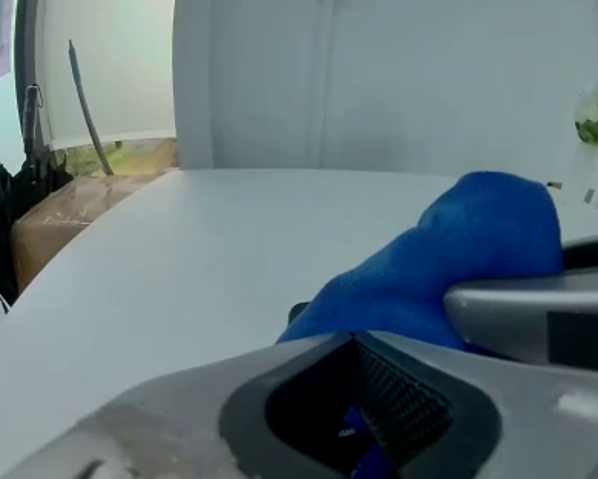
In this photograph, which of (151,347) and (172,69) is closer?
(151,347)

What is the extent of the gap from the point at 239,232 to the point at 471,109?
727 mm

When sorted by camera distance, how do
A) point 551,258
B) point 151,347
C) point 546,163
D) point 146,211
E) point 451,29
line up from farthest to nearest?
point 546,163
point 451,29
point 146,211
point 151,347
point 551,258

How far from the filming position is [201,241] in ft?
0.87

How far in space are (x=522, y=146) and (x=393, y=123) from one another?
0.55 m

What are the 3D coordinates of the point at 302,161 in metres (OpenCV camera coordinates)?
(0.006, -0.210, 0.610)

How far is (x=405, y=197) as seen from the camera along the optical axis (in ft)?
1.21

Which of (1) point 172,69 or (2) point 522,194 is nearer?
(2) point 522,194

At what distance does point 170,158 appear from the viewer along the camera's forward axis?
3.365 ft

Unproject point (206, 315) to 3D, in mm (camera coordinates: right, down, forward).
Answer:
(-74, 60, 182)

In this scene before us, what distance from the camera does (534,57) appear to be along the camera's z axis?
14.64 inches

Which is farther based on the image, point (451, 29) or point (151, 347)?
point (451, 29)

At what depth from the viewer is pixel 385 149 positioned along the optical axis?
58.8cm

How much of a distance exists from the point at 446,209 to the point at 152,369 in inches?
8.33

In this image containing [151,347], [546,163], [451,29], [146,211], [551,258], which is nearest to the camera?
[551,258]

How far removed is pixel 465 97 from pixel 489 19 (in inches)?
10.46

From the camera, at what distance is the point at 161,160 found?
102.5 cm

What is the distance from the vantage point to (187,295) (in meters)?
0.20

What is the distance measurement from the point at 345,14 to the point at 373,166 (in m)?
0.41

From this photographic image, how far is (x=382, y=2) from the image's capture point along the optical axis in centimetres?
36.8

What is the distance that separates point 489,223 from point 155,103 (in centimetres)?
107.8

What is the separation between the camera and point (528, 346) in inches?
2.13

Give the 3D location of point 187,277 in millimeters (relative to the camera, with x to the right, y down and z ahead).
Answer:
(-106, 36, 218)
